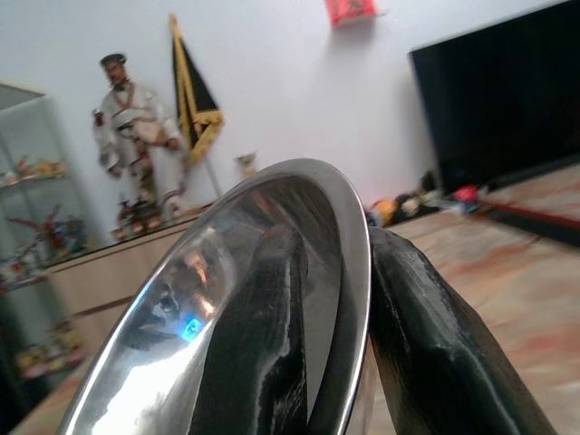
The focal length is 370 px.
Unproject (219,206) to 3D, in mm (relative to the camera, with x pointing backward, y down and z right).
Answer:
(-204, -3, -39)

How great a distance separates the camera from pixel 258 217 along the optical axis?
18.1 centimetres

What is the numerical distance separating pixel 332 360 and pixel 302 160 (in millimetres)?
94

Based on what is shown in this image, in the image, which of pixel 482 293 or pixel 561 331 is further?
pixel 482 293

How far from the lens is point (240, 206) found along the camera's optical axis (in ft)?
0.626

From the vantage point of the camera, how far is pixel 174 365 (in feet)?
0.626

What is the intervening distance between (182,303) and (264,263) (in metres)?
0.144

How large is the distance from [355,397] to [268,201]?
0.117m

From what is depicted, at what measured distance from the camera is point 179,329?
19.9 centimetres

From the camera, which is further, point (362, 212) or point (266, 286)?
point (362, 212)

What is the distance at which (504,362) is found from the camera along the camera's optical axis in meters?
0.060

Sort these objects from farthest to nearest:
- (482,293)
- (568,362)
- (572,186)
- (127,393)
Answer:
(572,186) → (482,293) → (568,362) → (127,393)

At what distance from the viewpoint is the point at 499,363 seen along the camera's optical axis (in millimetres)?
59

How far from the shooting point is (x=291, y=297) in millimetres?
66

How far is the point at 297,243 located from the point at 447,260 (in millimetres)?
676

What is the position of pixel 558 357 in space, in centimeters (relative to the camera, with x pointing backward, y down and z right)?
(-35.1, 14.0, 25.9)

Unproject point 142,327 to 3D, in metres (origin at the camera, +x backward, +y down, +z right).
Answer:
(-0.197, 0.062, -0.079)

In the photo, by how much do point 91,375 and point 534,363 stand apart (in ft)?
1.253

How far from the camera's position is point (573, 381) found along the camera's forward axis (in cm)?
31.8

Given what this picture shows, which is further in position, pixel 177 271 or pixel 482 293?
pixel 482 293

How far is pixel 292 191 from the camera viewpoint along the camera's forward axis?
0.487ft

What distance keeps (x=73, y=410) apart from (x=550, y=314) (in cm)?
47.5

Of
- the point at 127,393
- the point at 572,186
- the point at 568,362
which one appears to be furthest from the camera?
the point at 572,186
